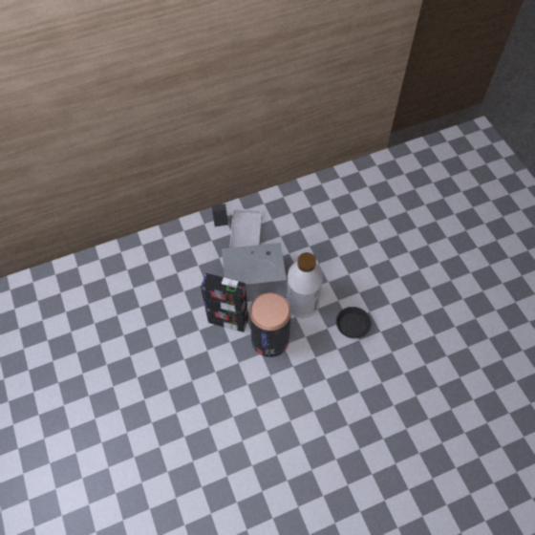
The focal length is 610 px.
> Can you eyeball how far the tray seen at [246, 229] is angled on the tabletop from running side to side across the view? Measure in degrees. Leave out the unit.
87
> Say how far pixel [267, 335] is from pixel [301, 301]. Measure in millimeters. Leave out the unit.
100
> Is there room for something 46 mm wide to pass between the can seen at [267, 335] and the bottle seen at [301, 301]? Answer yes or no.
no
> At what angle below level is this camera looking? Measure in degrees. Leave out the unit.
60
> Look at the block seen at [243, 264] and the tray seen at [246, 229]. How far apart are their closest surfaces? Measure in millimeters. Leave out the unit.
18
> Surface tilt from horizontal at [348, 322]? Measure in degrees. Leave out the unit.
0
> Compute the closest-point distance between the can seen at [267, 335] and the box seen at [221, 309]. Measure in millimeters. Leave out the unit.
16
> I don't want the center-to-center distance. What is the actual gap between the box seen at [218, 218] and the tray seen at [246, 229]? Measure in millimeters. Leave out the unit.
8
